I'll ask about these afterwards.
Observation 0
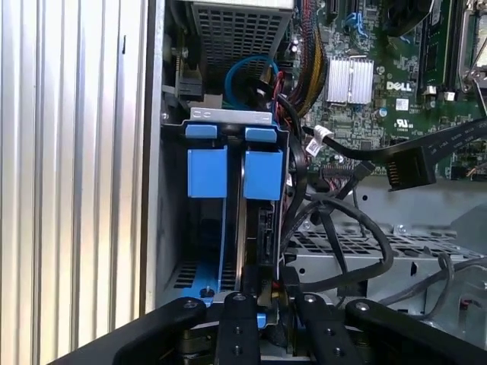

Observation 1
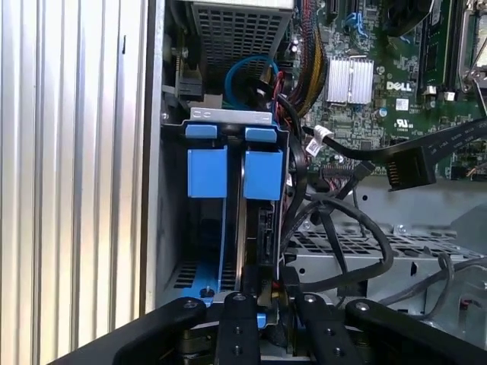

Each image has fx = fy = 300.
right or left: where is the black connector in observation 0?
Right.

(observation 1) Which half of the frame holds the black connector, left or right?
Right.

